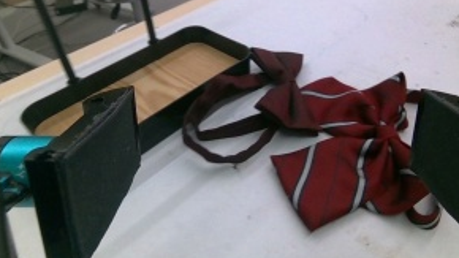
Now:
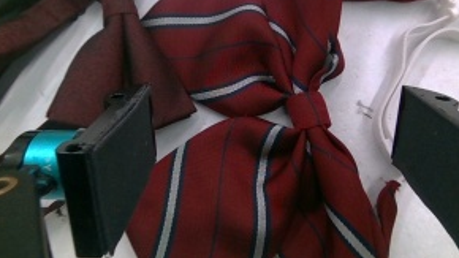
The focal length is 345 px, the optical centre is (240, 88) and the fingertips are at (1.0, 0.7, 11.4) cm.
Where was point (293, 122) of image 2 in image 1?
[380, 136]
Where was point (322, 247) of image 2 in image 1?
[398, 200]
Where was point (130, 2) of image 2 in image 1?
[294, 79]
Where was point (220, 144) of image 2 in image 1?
[336, 147]
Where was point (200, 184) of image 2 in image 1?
[324, 163]
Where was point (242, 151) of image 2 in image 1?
[349, 151]
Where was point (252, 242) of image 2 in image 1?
[355, 192]
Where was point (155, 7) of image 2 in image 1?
[305, 87]
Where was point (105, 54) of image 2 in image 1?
[281, 96]
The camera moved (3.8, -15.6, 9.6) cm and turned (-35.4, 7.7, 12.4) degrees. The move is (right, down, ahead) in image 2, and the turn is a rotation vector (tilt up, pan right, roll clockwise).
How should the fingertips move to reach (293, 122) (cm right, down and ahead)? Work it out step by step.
In image 1: (380, 136)
Lens distortion: small
With the camera's turn undone = (380, 136) rotated by (35.4, -7.7, -12.4) degrees = (326, -118)
Shift in y = -118 - 122 = -240 px
Pixels from centre = -118 - 88 = -206 px
Depth = (focal length * move down - pixels from centre * move ahead) / shift = (345 * (-15.6) - (-206) * 9.6) / (-240) = (-5382 - (-1977.6)) / (-240) = -3404.4 / (-240) = 14.2 cm
Right of the camera = (x - centre x) * depth / focal length = (293 - 240) * 14.2 / 345 = 2.2 cm
Down from the camera = (y - centre y) * depth / focal length = (122 - 88) * 14.2 / 345 = 1.4 cm
From the fingertips = (right, down, depth) - fingertips = (2.2, 1.4, 14.2) - (1.0, 0.7, 11.4) = (1.2, 0.7, 2.8) cm
Between the fingers? no
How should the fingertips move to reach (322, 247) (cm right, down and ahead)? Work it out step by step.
In image 1: (398, 200)
Lens distortion: small
With the camera's turn undone = (398, 200) rotated by (35.4, -7.7, -12.4) degrees = (343, -50)
Shift in y = -50 - 247 = -297 px
Pixels from centre = -50 - 88 = -138 px
Depth = (focal length * move down - pixels from centre * move ahead) / shift = (345 * (-15.6) - (-138) * 9.6) / (-297) = (-5382 - (-1324.8)) / (-297) = -4057.2 / (-297) = 13.7 cm
Right of the camera = (x - centre x) * depth / focal length = (322 - 240) * 13.7 / 345 = 3.3 cm
Down from the camera = (y - centre y) * depth / focal length = (247 - 88) * 13.7 / 345 = 6.3 cm
From the fingertips = (right, down, depth) - fingertips = (3.3, 6.3, 13.7) - (1.0, 0.7, 11.4) = (2.3, 5.6, 2.3) cm
Between the fingers? no
